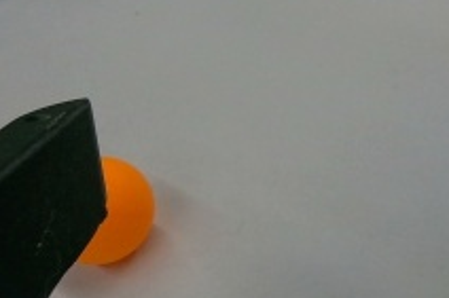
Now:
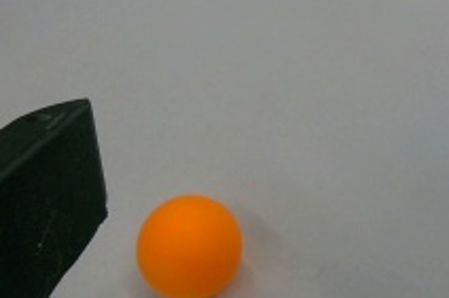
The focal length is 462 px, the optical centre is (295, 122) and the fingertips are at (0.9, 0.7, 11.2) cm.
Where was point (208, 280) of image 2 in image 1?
[118, 242]
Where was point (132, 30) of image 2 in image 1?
[56, 55]
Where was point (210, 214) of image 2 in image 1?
[122, 177]
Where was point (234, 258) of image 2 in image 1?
[146, 222]
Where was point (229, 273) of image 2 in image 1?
[141, 236]
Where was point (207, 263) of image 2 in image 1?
[118, 225]
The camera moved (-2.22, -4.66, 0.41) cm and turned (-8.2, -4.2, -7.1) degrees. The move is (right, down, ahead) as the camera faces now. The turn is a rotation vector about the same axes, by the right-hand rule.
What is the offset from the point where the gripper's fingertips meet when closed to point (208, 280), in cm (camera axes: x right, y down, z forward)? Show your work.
Same point in image 1: (118, 242)
Lens distortion: small
Corrected for the turn = (118, 242) rotated by (8.2, 4.2, 7.1) degrees = (151, 152)
Disparity in y = 152 - 280 = -128 px
Pixels from centre = 152 - 122 = 30 px
Depth = (focal length * move down - pixels from centre * move ahead) / disparity = (462 * (-4.66) - 30 * 0.41) / (-128) = (-2152.92 - 12.3) / (-128) = -2165.22 / (-128) = 16.9 cm
Right of the camera = (x - centre x) * depth / focal length = (208 - 295) * 16.9 / 462 = -3.2 cm
Down from the camera = (y - centre y) * depth / focal length = (280 - 122) * 16.9 / 462 = 5.8 cm
Offset = (right, down, depth) - fingertips = (-3.2, 5.8, 16.9) - (0.9, 0.7, 11.2) = (-4.1, 5.1, 5.7) cm
Between the fingers? no
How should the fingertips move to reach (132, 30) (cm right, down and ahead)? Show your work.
Same point in image 1: (56, 55)
Lens distortion: small
Corrected for the turn = (56, 55) rotated by (8.2, 4.2, 7.1) degrees = (104, -38)
Disparity in y = -38 - 30 = -68 px
Pixels from centre = -38 - 122 = -160 px
Depth = (focal length * move down - pixels from centre * move ahead) / disparity = (462 * (-4.66) - (-160) * 0.41) / (-68) = (-2152.92 - (-65.6)) / (-68) = -2087.32 / (-68) = 30.7 cm
Right of the camera = (x - centre x) * depth / focal length = (132 - 295) * 30.7 / 462 = -10.8 cm
Down from the camera = (y - centre y) * depth / focal length = (30 - 122) * 30.7 / 462 = -6.1 cm
Offset = (right, down, depth) - fingertips = (-10.8, -6.1, 30.7) - (0.9, 0.7, 11.2) = (-11.7, -6.8, 19.5) cm
Between the fingers? no
